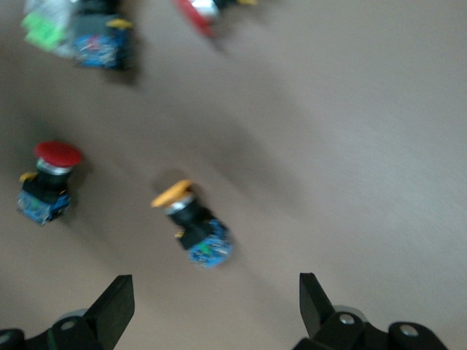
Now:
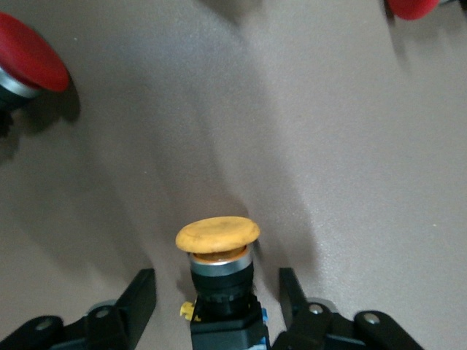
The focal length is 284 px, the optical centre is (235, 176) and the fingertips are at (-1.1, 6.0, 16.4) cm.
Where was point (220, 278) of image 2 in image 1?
[180, 211]
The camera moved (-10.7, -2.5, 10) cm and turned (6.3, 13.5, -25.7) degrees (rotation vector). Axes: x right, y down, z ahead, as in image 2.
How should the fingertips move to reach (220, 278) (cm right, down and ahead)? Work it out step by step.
Same point in image 1: (180, 211)
Lens distortion: small
Without the rotation = (180, 211) rotated by (-6.3, -13.5, 25.7) degrees = (88, 200)
Parallax in x = 88 − 220 = -132 px
Pixels from centre = 88 − 235 = -147 px
Depth = (focal length × move right − pixels from centre × move ahead) / parallax = (284 × (-10.7) − (-147) × 10) / (-132) = (-3038.8 − (-1470)) / (-132) = -1568.8 / (-132) = 11.9 cm
Right of the camera = (x − centre x) × depth / focal length = (220 − 235) × 11.9 / 284 = -0.6 cm
Down from the camera = (y − centre y) × depth / focal length = (278 − 176) × 11.9 / 284 = 4.3 cm
From the fingertips = (right, down, depth) − fingertips = (-0.6, 4.3, 11.9) − (-1.1, 6.0, 16.4) = (0.5, -1.7, -4.5) cm
Would the fingertips close on that exact spot? no
